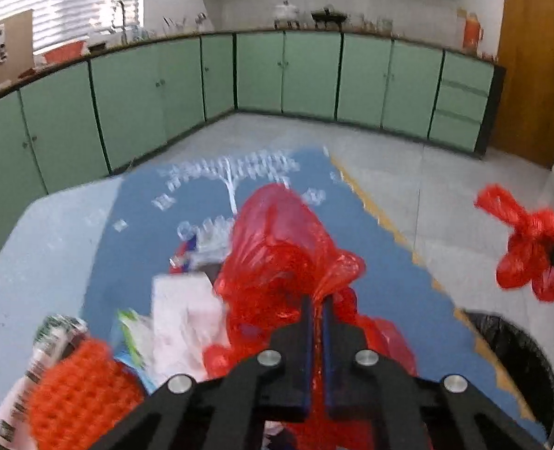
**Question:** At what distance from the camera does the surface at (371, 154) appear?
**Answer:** 1.72 metres.

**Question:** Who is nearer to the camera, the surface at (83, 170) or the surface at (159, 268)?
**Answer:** The surface at (159, 268).

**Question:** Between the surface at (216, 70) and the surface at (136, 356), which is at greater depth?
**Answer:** The surface at (216, 70).

